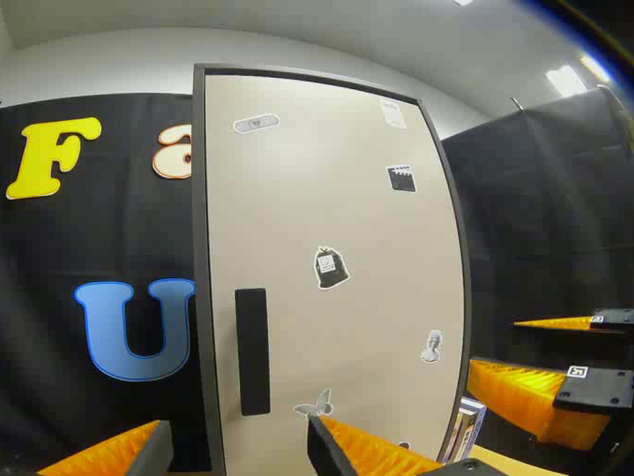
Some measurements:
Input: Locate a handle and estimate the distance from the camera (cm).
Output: x=252, y=351, 25.2 centimetres
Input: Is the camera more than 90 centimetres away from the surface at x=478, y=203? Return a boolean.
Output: True
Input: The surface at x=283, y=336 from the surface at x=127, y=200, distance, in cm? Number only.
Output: 64.9
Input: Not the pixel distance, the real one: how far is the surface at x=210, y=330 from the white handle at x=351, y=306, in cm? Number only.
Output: White handle not found.
